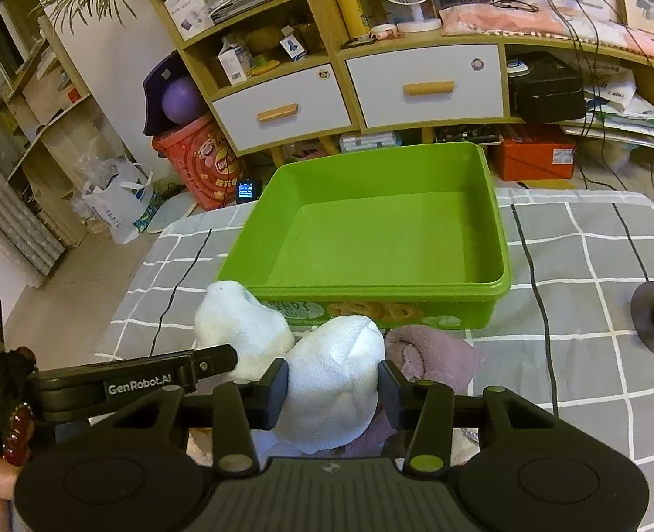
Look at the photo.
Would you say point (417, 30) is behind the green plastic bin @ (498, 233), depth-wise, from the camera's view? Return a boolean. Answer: True
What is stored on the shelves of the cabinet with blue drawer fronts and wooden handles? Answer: The drawer fronts are white rather than blue, and the shelves around them hold assorted items such as small boxes.
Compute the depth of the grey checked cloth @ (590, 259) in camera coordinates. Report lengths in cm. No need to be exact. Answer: 25cm
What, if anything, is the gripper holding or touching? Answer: White rolled-up cloth
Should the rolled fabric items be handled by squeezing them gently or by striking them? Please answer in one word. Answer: Squeezing
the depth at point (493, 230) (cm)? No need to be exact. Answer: 24cm
